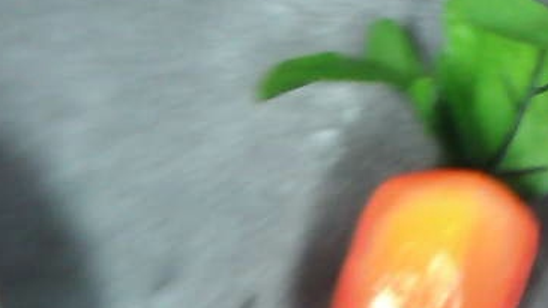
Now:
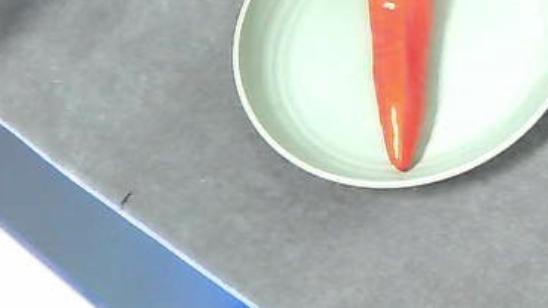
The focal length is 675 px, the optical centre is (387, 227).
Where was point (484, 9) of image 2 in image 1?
out of view
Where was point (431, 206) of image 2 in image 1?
out of view
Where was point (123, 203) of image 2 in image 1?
out of view
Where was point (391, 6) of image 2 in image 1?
out of view
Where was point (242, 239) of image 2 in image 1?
out of view
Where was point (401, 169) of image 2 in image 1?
out of view
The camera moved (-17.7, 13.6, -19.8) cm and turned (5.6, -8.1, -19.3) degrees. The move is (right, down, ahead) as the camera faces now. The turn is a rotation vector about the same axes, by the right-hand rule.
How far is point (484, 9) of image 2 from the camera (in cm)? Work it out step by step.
Match in image 1: out of view, so can't triangulate
Estimated depth ≈ 40.2 cm
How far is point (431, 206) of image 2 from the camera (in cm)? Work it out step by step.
Match in image 1: out of view, so can't triangulate
Estimated depth ≈ 37.1 cm
